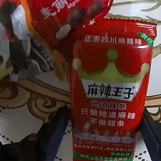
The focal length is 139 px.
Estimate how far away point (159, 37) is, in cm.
11.2
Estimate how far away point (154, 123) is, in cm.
8.7
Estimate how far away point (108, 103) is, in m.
0.087
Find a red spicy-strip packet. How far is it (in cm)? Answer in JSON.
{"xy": [109, 87], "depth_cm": 8.4}
